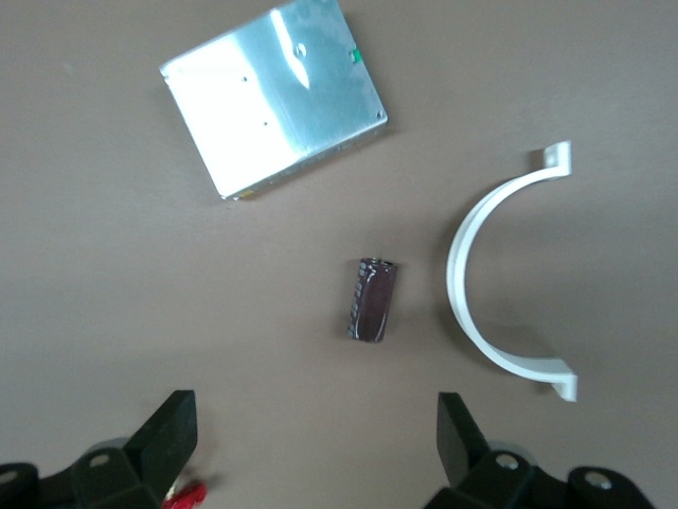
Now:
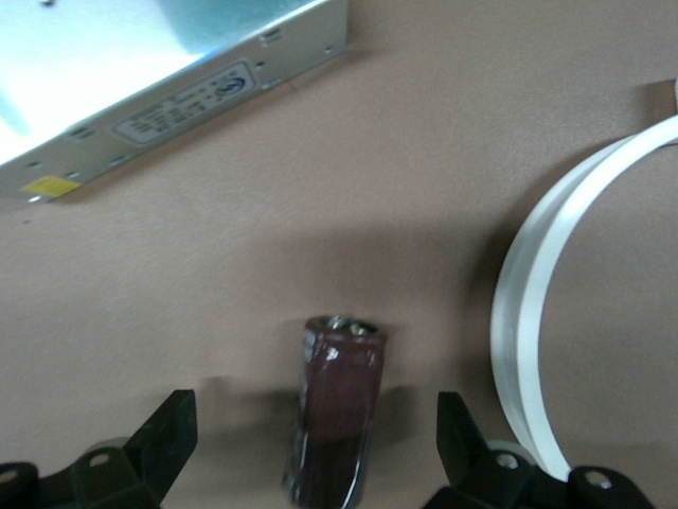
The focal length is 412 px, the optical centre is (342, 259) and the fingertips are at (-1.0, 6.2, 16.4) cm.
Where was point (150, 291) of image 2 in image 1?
[285, 243]
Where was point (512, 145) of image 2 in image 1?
[461, 179]
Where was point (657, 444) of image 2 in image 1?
[527, 327]
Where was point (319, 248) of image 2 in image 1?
[367, 225]
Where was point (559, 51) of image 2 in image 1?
[487, 133]
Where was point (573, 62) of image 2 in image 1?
[494, 139]
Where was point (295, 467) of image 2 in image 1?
[353, 323]
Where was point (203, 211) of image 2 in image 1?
[311, 206]
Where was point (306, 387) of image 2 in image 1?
[360, 286]
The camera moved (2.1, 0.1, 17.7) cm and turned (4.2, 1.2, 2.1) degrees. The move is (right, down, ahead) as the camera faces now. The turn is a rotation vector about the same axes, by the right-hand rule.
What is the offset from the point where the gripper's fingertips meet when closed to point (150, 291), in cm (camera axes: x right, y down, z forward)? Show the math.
Match in image 1: (285, 243)
Lens distortion: small
With the camera's turn undone = (285, 243) rotated by (-4.2, -1.2, -2.1) degrees = (276, 275)
Shift in x = 276 - 150 = 126 px
Pixels from centre = 276 - 342 = -66 px
Depth = (focal length * move right - pixels from centre * move ahead) / shift = (412 * 2.1 - (-66) * 17.7) / 126 = (865.2 - (-1168.2)) / 126 = 2033.4 / 126 = 16.1 cm
Right of the camera = (x - centre x) * depth / focal length = (150 - 342) * 16.1 / 412 = -7.5 cm
Down from the camera = (y - centre y) * depth / focal length = (291 - 259) * 16.1 / 412 = 1.3 cm
Offset = (right, down, depth) - fingertips = (-7.5, 1.3, 16.1) - (-1.0, 6.2, 16.4) = (-6.5, -4.9, -0.3) cm
Between the fingers? no
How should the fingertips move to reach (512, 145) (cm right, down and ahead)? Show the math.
Match in image 1: (461, 179)
Lens distortion: small
With the camera's turn undone = (461, 179) rotated by (-4.2, -1.2, -2.1) degrees = (448, 206)
Shift in x = 448 - 512 = -64 px
Pixels from centre = 448 - 342 = 106 px
Depth = (focal length * move right - pixels from centre * move ahead) / shift = (412 * 2.1 - 106 * 17.7) / (-64) = (865.2 - 1876.2) / (-64) = -1011 / (-64) = 15.8 cm
Right of the camera = (x - centre x) * depth / focal length = (512 - 342) * 15.8 / 412 = 6.5 cm
Down from the camera = (y - centre y) * depth / focal length = (145 - 259) * 15.8 / 412 = -4.4 cm
Offset = (right, down, depth) - fingertips = (6.5, -4.4, 15.8) - (-1.0, 6.2, 16.4) = (7.5, -10.6, -0.6) cm
Between the fingers? no
